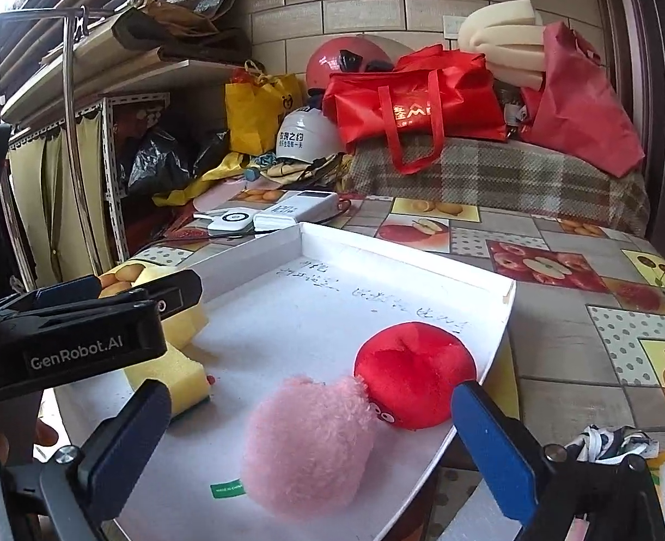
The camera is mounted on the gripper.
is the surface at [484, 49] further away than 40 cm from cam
yes

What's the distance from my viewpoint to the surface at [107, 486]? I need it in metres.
around 0.056 m

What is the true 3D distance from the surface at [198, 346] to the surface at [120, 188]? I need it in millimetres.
around 935 mm

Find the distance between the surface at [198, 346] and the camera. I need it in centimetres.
around 24.7 cm

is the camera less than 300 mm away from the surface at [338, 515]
yes

